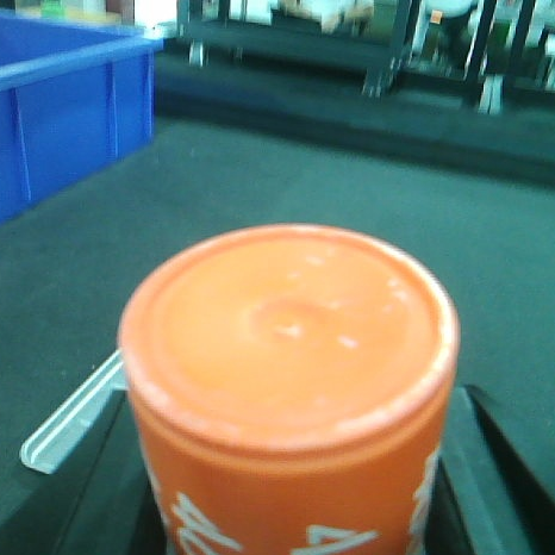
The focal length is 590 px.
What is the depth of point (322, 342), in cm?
7.5
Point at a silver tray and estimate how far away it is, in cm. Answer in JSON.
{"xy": [74, 426], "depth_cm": 43.7}
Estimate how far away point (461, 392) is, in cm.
10.1
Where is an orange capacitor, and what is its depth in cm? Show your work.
Location: (287, 345)
Edges: (129, 398), (448, 398)
Apparent span = 448 − 129 = 319 px
Real span ≈ 4.0 cm
Depth = focal length × real span / apparent span = 590 × 4.0 / 319 = 7.4 cm
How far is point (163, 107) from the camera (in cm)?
112.8
